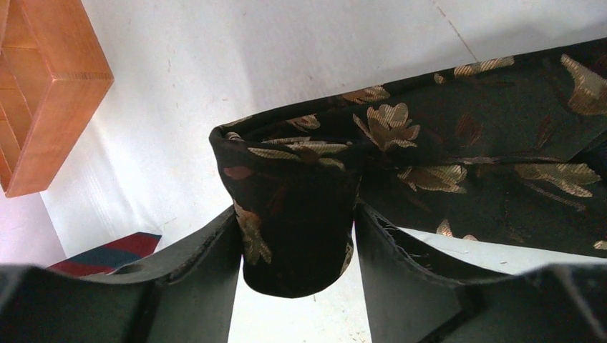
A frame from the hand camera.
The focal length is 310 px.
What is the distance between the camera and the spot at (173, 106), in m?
0.247 m

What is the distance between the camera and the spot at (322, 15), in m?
0.156 m

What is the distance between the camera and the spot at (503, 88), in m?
0.110 m

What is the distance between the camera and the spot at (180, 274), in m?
0.068 m

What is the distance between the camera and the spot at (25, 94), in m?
0.304 m

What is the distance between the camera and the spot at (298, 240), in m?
0.116 m

